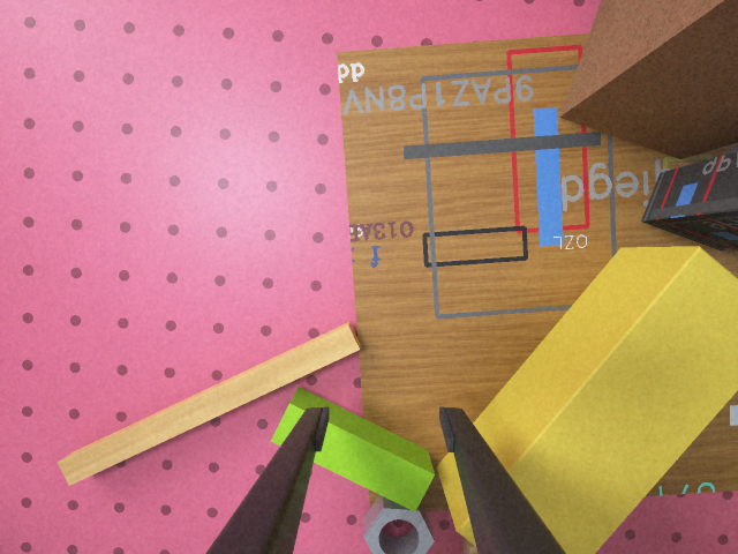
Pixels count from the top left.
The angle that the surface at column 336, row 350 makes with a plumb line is 90°.
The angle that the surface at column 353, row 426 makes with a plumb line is 0°.
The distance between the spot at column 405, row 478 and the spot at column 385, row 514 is 2.2 cm.
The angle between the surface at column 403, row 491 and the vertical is 90°.
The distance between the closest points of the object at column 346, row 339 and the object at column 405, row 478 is 0.5 cm.
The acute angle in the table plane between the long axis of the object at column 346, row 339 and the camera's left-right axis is 25°.
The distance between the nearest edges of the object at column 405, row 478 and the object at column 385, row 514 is 0.4 cm.
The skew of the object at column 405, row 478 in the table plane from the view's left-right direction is 27°.
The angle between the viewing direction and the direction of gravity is 3°.
